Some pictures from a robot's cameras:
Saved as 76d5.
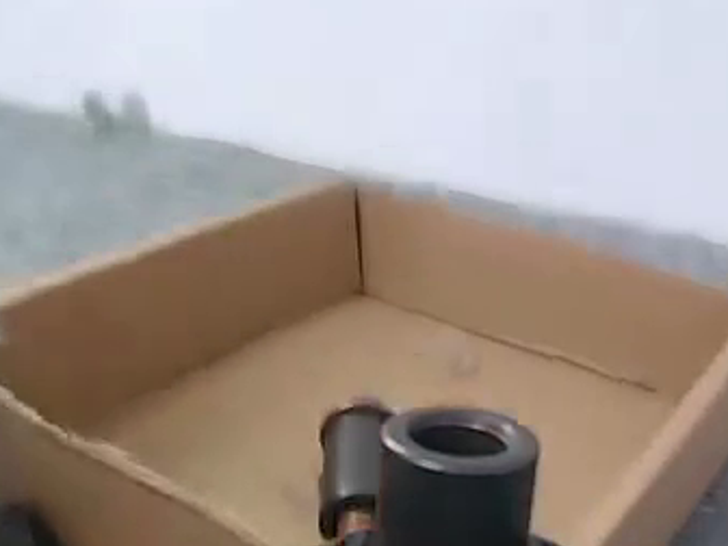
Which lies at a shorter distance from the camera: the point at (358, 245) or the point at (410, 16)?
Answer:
point at (358, 245)
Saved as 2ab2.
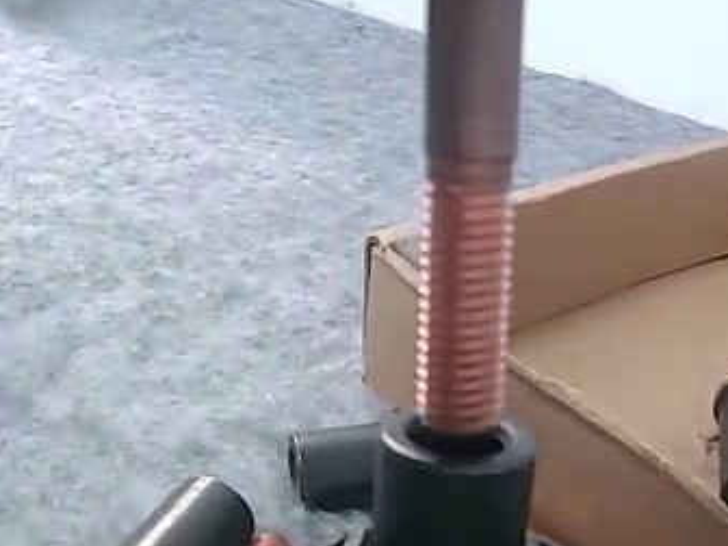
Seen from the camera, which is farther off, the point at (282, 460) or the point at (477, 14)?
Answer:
point at (282, 460)
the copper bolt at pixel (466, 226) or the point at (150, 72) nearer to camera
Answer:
copper bolt at pixel (466, 226)
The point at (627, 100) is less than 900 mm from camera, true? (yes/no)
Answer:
yes
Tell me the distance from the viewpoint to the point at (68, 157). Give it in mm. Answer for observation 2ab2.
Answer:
349
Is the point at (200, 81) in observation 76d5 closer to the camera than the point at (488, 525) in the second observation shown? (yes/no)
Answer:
no
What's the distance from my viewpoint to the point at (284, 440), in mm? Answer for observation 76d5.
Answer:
253
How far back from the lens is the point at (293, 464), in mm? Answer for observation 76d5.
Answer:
243
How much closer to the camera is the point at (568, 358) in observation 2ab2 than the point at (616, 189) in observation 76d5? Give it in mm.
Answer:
145
